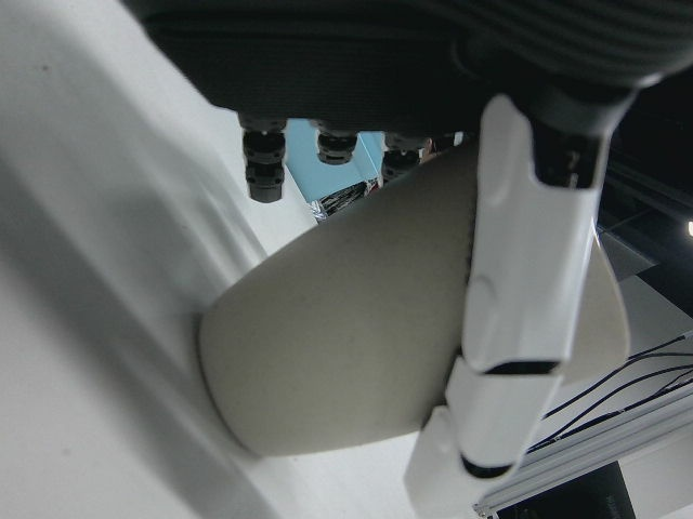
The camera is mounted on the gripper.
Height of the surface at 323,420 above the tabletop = 32 millimeters
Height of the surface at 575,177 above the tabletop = 94 millimeters
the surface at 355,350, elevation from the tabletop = 48 millimeters
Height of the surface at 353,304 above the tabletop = 52 millimeters
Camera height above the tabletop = 65 millimeters
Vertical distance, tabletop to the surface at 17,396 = 0 millimeters
